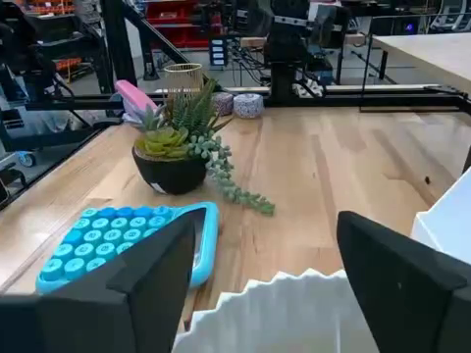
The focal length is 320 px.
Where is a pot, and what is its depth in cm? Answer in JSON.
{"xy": [173, 176], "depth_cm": 39.0}
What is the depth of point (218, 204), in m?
0.388
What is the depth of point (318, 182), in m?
0.420
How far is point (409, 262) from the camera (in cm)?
7.1
